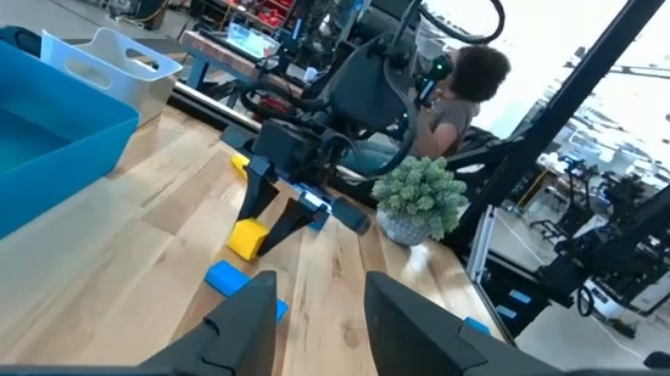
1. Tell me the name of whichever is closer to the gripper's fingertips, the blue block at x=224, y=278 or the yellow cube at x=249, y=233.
The blue block
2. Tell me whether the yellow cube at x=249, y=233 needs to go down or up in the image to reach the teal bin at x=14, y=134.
Up
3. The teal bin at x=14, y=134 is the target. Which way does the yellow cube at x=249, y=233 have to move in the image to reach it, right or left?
Left
